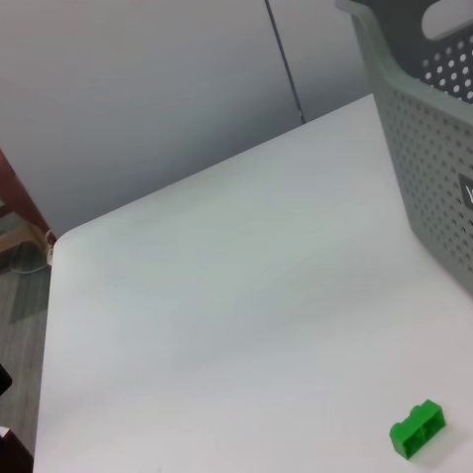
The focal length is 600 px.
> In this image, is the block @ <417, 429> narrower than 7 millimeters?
no
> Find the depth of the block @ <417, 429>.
The depth of the block @ <417, 429> is 33.0 centimeters.
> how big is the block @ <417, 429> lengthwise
From one end to the other, the block @ <417, 429> is roughly 3.4 centimeters.
